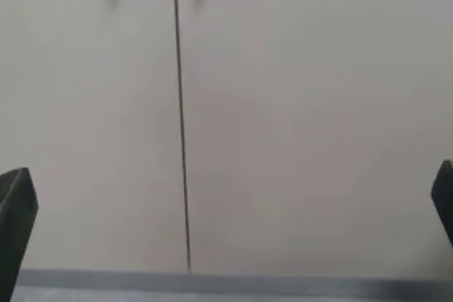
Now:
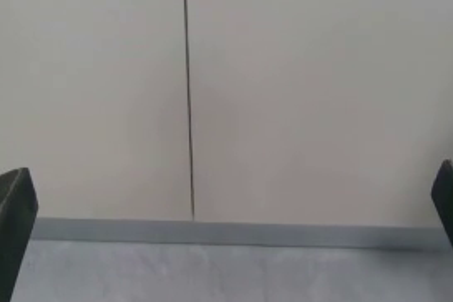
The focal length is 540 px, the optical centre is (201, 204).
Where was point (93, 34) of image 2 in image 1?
[74, 79]
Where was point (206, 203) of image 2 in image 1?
[204, 247]
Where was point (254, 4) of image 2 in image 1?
[258, 47]
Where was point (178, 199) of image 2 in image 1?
[171, 246]
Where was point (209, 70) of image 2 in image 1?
[207, 118]
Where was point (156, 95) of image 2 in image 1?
[147, 144]
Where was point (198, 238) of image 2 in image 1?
[195, 285]
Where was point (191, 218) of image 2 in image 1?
[187, 268]
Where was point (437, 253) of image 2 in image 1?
out of view
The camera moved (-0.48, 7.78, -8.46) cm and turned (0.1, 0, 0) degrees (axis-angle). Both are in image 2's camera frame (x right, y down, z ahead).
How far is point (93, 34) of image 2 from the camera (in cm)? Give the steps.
In image 1: (74, 79)
Lens distortion: small
Without the rotation = (74, 79) rotated by (-0.1, 0, 0) degrees = (74, 80)
Shift in y = 80 − 34 = 46 px
Pixels from centre = 80 − 204 = -124 px
Depth = (focal length × move down − pixels from centre × move ahead) ÷ shift = (540 × 7.78 − (-124) × (-8.46)) ÷ 46 = (4201.2 − 1049.04) ÷ 46 = 3152.16 ÷ 46 = 68.5 cm
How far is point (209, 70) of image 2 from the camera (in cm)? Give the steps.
In image 1: (207, 118)
Lens distortion: small
Without the rotation = (207, 118) rotated by (-0.1, 0, 0) degrees = (207, 119)
Shift in y = 119 − 70 = 49 px
Pixels from centre = 119 − 204 = -85 px
Depth = (focal length × move down − pixels from centre × move ahead) ÷ shift = (540 × 7.78 − (-85) × (-8.46)) ÷ 49 = (4201.2 − 719.1) ÷ 49 = 3482.1 ÷ 49 = 71.1 cm
